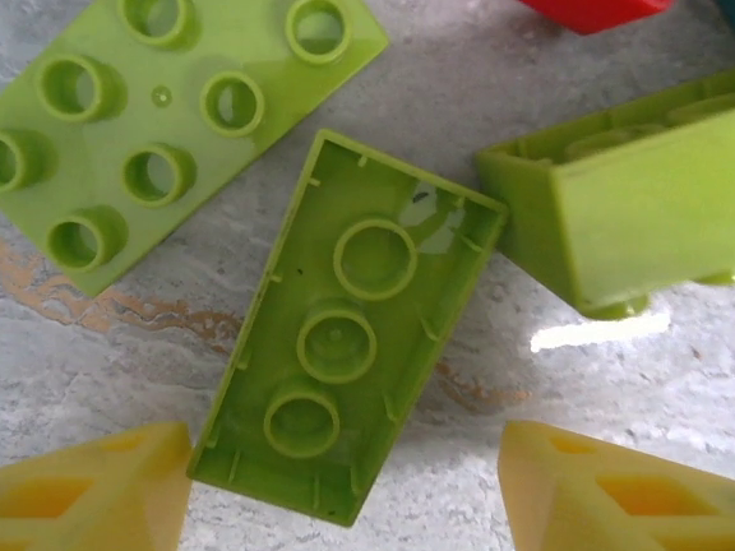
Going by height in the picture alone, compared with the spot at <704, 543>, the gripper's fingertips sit higher.
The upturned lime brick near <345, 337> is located 2.3 centimeters from the end effector's fingertips.
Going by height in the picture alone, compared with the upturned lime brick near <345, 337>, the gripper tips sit lower.
